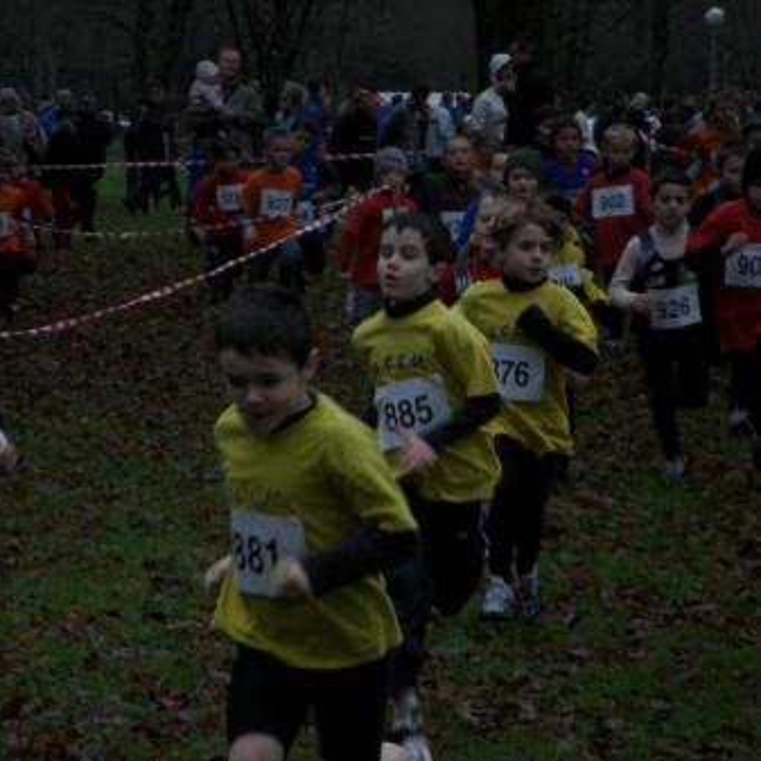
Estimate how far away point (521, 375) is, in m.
7.688
